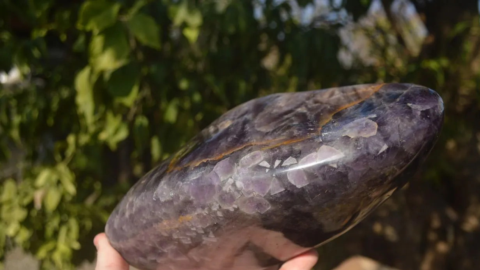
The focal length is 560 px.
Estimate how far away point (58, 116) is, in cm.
76.8
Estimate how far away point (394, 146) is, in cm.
47.9
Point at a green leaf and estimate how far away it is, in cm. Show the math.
Position in the image: (84, 93)
Endpoints: (82, 68), (89, 125)
Span in pixels = sqrt((89 - 82)^2 + (125 - 68)^2) = 57 px
Real span ≈ 6.5 cm
Distance = focal length * real span / span in pixels = 560 * 6.5 / 57 = 63.9 cm
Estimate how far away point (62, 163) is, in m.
0.741
